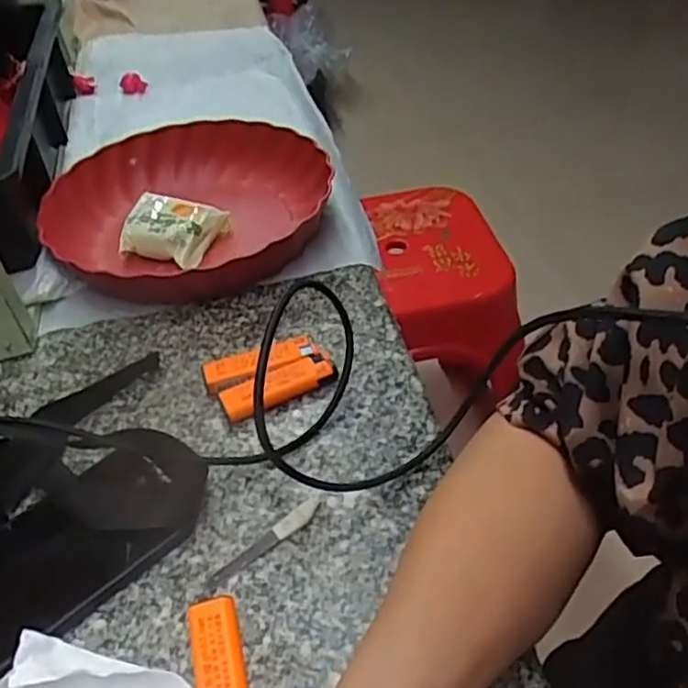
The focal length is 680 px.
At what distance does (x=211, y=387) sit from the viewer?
47.0 centimetres

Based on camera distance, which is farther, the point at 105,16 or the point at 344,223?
the point at 105,16

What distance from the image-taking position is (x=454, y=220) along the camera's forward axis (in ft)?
3.423

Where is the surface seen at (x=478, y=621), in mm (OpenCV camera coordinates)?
(56, 115, 284)

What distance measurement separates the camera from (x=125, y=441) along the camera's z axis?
15.99 inches

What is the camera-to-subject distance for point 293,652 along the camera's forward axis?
339 millimetres

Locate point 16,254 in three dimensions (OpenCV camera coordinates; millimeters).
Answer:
(-268, -73, 560)

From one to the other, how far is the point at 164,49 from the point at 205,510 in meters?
0.794

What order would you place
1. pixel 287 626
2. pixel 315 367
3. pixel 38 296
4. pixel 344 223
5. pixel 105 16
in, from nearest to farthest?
1. pixel 287 626
2. pixel 315 367
3. pixel 38 296
4. pixel 344 223
5. pixel 105 16

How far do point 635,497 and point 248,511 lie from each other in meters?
0.218

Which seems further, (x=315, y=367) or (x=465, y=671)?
(x=315, y=367)

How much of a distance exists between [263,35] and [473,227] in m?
0.426

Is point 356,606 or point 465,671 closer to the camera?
point 465,671

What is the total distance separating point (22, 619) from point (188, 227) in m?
0.320

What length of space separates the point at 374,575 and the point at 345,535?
3.0cm

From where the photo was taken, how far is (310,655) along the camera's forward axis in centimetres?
33.7

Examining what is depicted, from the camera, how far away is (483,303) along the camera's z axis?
0.934m

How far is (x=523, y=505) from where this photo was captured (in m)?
0.326

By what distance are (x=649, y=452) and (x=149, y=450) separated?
0.897 ft

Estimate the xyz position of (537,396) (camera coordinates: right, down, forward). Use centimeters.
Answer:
(9.9, 2.7, 35.2)

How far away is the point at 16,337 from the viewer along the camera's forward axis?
0.513 meters

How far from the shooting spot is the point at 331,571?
1.210 ft

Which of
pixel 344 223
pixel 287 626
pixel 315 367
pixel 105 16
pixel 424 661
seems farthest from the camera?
pixel 105 16
